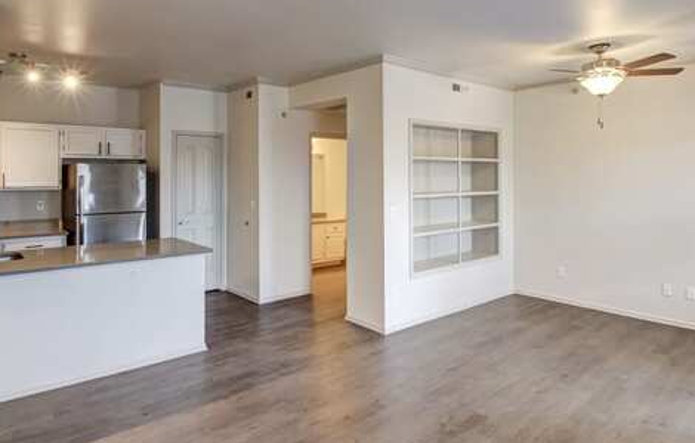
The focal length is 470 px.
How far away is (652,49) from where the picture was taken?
167 inches

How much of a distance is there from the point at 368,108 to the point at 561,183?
2.74m

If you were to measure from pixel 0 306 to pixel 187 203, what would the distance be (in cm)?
281

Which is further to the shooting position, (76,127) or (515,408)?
(76,127)

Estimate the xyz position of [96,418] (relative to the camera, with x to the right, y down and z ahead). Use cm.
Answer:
(-157, 123, 287)

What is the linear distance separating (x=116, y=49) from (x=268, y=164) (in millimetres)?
2096

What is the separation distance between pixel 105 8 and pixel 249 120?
258 cm

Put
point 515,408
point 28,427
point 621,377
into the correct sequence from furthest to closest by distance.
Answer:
1. point 621,377
2. point 515,408
3. point 28,427

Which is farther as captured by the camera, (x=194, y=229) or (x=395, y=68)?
(x=194, y=229)

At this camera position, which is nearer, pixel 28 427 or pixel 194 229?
pixel 28 427

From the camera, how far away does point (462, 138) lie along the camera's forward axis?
19.1ft

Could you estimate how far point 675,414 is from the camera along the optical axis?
3.30 metres

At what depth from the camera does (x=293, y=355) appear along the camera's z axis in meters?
4.02

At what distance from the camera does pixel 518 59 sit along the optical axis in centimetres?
453

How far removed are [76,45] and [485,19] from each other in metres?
3.32

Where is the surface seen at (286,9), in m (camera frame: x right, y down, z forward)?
(-0.42, -1.43, 3.03)

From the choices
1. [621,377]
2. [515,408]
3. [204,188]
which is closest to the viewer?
[515,408]

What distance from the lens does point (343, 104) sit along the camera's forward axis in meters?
5.14

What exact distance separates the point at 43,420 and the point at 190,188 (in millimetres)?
3264

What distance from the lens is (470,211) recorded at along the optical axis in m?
6.32

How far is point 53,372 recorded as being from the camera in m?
3.20

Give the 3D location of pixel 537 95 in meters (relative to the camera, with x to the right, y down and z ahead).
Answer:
(2.33, -1.58, 5.92)

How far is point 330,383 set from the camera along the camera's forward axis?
3.52m
